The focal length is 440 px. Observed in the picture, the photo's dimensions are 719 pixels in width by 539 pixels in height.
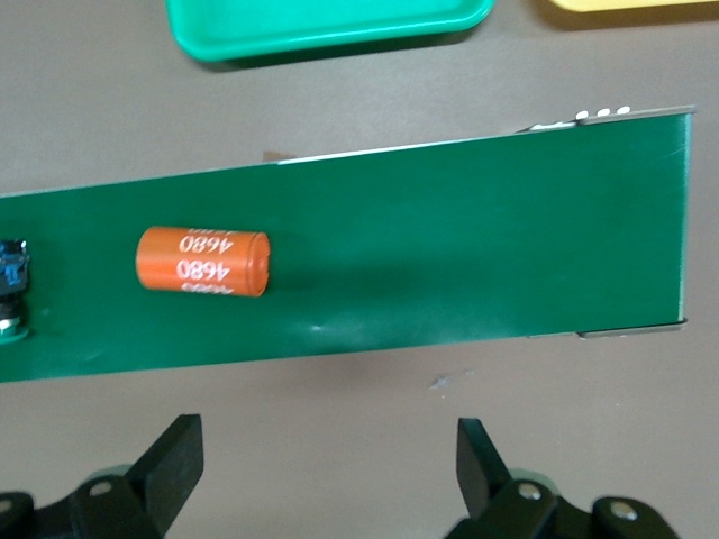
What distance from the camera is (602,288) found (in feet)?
1.051

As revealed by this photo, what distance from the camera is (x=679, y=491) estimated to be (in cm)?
42.8

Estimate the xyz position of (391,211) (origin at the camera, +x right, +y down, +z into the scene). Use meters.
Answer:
(0.021, -0.043, 0.314)

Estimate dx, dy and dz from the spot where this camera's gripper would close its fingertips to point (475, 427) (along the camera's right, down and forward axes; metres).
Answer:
(0.047, -0.010, -0.026)

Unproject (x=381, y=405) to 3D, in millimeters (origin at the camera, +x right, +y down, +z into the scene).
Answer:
(18, 131, 422)

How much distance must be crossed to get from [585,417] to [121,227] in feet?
1.450

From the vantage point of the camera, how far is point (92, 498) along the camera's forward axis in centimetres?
10.1

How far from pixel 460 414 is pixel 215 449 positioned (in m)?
0.249

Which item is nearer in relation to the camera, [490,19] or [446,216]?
[446,216]

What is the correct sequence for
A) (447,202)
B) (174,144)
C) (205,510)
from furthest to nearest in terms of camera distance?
(205,510), (174,144), (447,202)

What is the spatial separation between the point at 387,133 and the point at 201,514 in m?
0.432

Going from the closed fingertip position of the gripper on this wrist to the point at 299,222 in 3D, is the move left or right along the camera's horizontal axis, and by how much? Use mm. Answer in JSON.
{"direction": "left", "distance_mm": 35}

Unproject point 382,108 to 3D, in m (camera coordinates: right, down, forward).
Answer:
(0.017, -0.137, 0.365)

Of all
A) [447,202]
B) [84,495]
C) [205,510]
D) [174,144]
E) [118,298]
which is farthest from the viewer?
[205,510]

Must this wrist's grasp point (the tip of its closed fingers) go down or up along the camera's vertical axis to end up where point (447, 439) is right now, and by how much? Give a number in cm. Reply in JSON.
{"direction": "down", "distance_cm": 10.6}

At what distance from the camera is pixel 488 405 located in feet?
1.370

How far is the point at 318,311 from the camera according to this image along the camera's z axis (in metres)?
0.331

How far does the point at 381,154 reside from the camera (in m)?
0.306

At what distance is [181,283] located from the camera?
0.973 feet

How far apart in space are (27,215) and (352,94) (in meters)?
0.269

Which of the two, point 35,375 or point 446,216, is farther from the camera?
point 35,375

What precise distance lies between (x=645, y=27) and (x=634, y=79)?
1.50 inches

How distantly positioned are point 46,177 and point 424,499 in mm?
475

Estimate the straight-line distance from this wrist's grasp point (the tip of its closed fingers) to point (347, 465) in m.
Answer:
0.306

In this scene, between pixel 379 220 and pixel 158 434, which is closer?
pixel 379 220

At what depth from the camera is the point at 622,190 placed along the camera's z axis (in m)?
0.307

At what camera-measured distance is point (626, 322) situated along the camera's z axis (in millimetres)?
325
